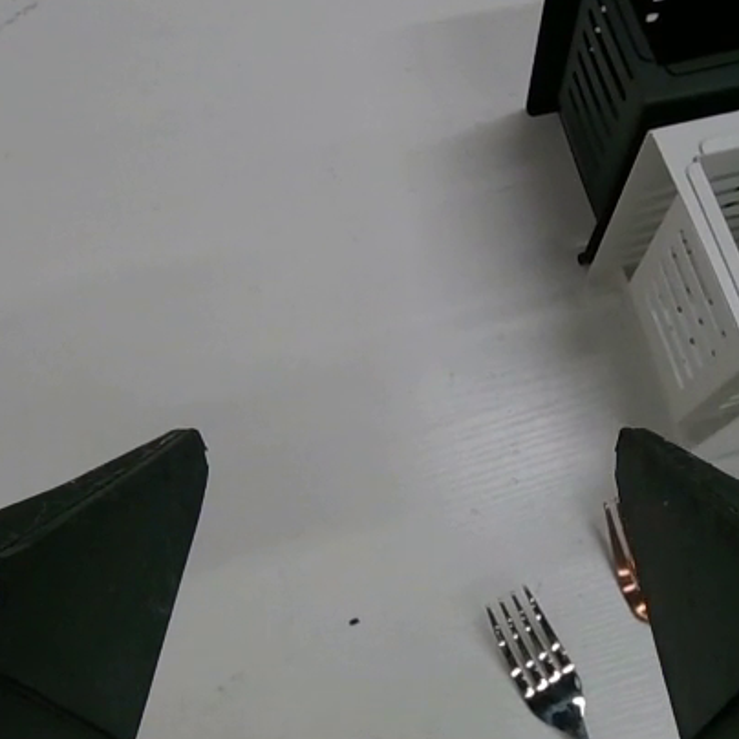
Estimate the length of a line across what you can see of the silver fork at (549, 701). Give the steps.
Real size ≈ 2.4 cm
Edge pixels: (532, 712), (580, 685)
Size in the image = √((580 − 532)² + (712 − 685)²) = 55 px
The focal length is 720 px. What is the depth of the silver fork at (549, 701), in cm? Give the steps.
Distance = focal length × real size ÷ size in the image = 720 × 2.4 ÷ 55 = 31.4 cm
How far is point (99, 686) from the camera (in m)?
0.102
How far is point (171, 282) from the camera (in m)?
0.382
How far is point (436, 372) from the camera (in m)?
0.364
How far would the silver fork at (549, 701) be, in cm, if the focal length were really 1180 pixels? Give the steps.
Distance = focal length × real size ÷ size in the image = 1180 × 2.4 ÷ 55 = 51.5 cm
